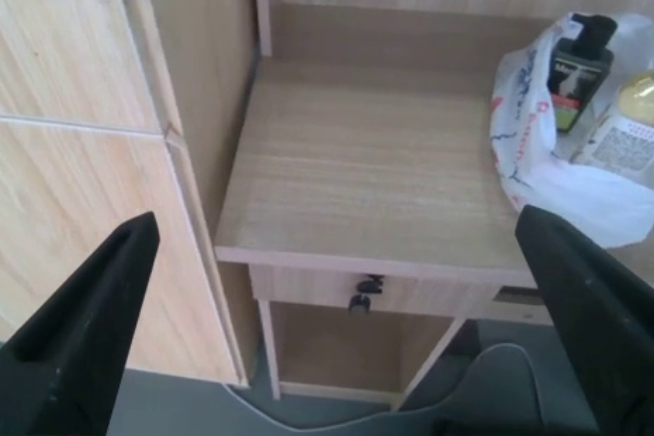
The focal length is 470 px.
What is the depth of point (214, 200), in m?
0.576
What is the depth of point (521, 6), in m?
0.723
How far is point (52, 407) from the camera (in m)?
0.076
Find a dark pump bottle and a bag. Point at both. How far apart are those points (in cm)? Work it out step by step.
Dark pump bottle: at (581, 55), depth ≈ 51.6 cm
Bag: at (612, 207), depth ≈ 43.1 cm
Offset across the image ≈ 17.8 cm
Depth offset = 51.6 − 43.1 = 8.5 cm
Distance = √(offset across the image² + depth offset²) = √(17.8² + 8.5²) = 19.7 cm
